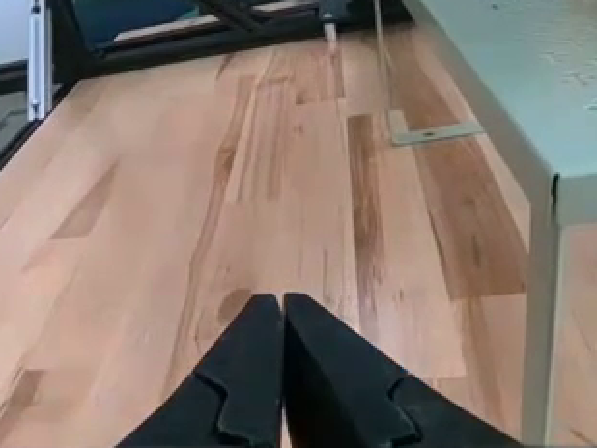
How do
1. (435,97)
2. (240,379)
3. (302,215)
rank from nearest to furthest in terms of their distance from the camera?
1. (240,379)
2. (302,215)
3. (435,97)

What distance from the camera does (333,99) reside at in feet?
1.804

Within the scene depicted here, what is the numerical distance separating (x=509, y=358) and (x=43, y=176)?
403mm

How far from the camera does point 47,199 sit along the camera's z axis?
483mm

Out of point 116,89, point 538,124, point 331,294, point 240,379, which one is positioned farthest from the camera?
point 116,89

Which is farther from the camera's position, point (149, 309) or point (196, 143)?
point (196, 143)

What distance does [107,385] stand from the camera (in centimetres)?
30.3

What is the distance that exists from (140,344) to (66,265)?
109 mm

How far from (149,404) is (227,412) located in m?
0.241

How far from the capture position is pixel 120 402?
0.292m

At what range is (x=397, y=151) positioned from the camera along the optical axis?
1.487 feet

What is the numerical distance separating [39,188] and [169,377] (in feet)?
0.898

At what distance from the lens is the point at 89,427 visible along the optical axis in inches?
11.08

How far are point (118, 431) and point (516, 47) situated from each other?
0.737 feet

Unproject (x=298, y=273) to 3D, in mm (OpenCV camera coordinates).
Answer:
(-1, 27, 354)

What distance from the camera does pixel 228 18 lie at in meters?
0.720

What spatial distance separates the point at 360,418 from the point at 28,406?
0.281 metres

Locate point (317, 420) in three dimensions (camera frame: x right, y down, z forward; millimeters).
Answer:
(2, 24, 79)

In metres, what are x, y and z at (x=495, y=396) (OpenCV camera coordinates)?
(0.079, 0.070, 0.266)

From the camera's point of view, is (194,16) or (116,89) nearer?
(116,89)

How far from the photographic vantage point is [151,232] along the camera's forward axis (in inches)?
16.34

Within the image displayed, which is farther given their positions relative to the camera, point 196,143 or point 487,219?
point 196,143

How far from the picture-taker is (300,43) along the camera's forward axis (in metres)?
0.694
